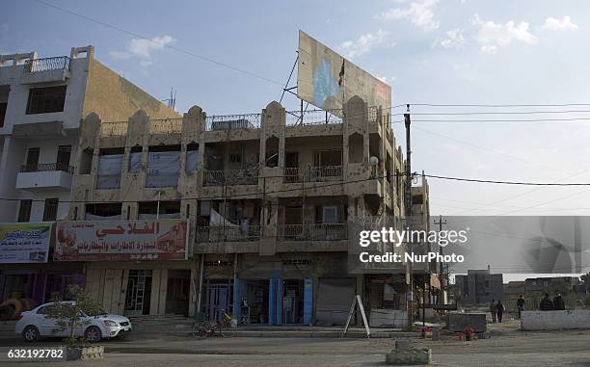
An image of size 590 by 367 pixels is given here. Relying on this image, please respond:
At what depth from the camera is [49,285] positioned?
1273 inches

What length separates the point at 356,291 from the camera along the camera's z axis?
92.0 ft

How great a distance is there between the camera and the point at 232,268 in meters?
30.0

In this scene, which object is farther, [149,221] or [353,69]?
[353,69]

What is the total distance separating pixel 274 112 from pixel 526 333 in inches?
680

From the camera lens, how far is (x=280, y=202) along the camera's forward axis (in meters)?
30.6

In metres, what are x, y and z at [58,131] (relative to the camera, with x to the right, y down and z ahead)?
(-14.37, -3.16, 32.62)

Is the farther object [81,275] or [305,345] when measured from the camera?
[81,275]

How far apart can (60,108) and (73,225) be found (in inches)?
328

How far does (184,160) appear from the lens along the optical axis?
31375mm

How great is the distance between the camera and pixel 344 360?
43.3 ft

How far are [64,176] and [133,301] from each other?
8728 millimetres

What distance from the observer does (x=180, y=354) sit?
16453 mm

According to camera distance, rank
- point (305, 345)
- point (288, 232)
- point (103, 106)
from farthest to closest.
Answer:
point (103, 106)
point (288, 232)
point (305, 345)

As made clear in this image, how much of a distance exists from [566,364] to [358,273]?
51.8 ft

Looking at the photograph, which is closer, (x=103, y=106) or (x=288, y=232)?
(x=288, y=232)

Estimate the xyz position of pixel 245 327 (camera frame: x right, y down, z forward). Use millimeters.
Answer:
(-2494, 7216, 26984)

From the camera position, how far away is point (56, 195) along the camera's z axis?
33031mm

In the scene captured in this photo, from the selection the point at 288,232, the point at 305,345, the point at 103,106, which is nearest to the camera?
the point at 305,345

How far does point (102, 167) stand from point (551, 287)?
196 feet

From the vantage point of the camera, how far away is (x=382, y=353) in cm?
1537

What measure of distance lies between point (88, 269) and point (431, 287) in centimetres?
2575

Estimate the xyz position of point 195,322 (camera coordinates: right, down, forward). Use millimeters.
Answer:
(-4638, 6453, 24969)
